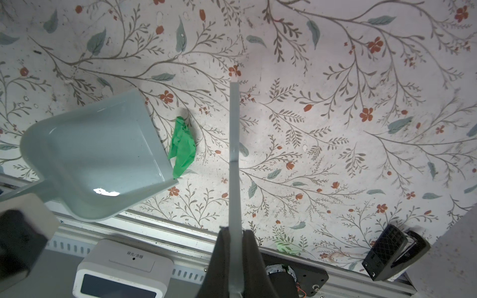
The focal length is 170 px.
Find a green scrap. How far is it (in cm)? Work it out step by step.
Position in the image: (182, 147)
Endpoints: (177, 178), (187, 125)
Size in pixels = √((187 − 177)² + (178 − 125)²) = 54 px
True size ≈ 7.1 cm
Depth = focal length × true size / size in pixels = 170 × 7.1 / 54 = 22.4 cm
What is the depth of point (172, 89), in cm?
20.4
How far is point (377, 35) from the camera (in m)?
0.187
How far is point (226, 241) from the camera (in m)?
0.081
